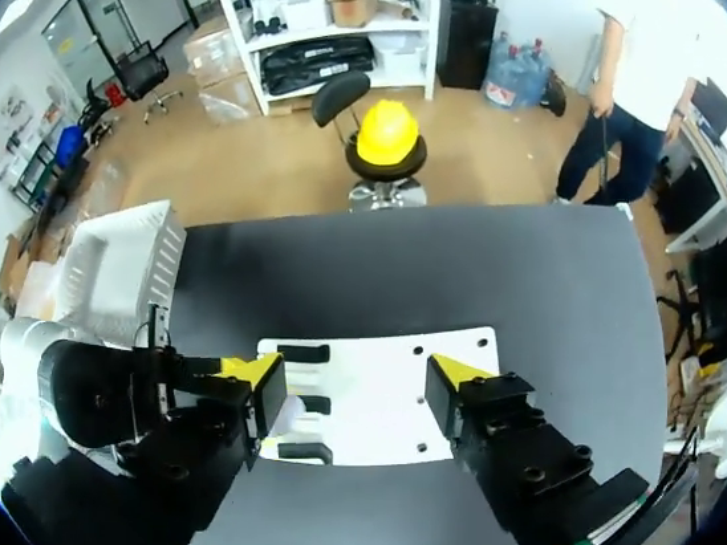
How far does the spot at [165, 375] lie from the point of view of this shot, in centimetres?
14.5
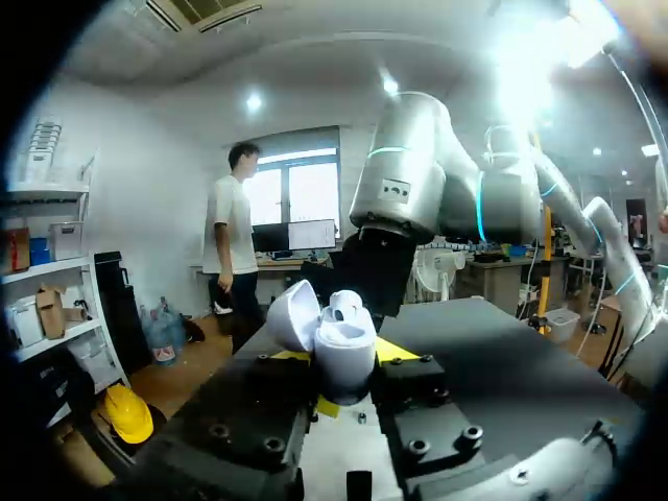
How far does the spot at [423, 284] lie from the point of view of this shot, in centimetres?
113.2
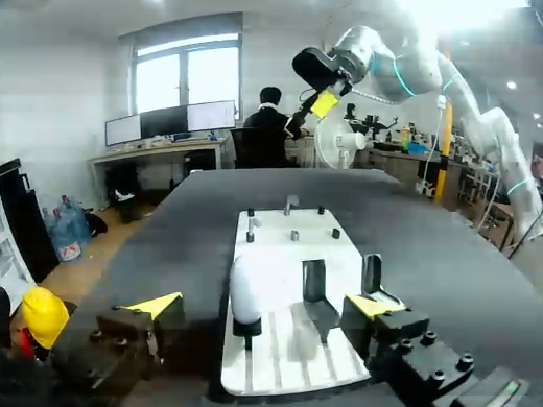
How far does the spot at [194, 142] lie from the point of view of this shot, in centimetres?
207.7
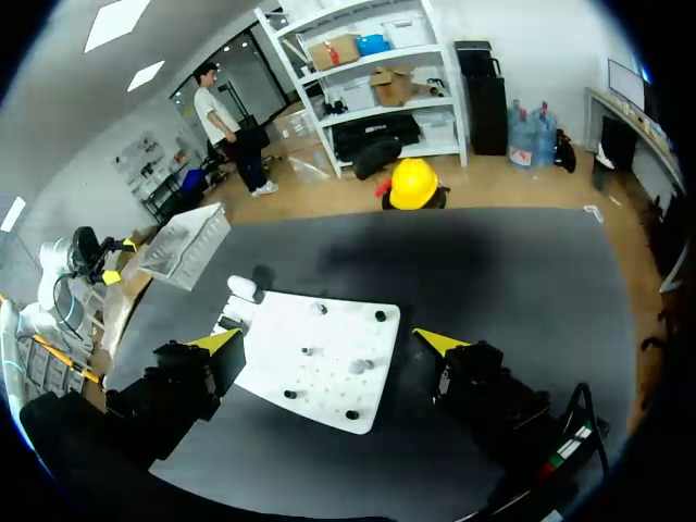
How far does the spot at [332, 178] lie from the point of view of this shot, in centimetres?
213.2
